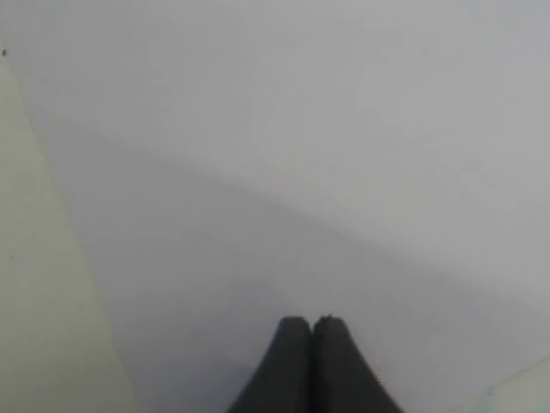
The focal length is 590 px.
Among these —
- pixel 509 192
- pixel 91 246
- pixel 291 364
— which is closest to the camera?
pixel 291 364

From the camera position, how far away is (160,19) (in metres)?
0.150

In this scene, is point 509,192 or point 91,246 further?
point 509,192

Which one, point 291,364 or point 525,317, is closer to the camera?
point 291,364

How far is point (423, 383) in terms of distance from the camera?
134 millimetres

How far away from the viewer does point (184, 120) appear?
14.3cm

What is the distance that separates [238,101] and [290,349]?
70 mm

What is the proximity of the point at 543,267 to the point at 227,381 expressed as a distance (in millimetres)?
83

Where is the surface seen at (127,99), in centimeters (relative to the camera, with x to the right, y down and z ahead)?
(-3.5, -2.5, 14.2)

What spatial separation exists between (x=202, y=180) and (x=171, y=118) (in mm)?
17

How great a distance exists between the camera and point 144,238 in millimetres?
133

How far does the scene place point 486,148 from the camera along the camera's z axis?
0.508ft

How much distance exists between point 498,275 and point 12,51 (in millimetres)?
127

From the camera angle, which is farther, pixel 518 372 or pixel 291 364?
pixel 518 372

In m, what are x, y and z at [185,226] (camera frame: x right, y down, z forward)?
(-0.020, 0.005, 0.136)

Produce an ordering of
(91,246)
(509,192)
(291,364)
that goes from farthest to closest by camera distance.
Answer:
1. (509,192)
2. (91,246)
3. (291,364)

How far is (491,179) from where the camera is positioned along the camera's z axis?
15.2 cm

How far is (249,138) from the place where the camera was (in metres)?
0.145

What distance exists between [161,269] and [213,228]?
15mm

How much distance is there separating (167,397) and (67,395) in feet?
0.064

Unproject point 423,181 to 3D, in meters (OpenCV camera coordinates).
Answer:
(0.038, -0.006, 0.149)

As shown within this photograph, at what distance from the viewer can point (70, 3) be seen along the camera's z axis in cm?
14.7

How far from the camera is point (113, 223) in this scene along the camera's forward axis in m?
0.133
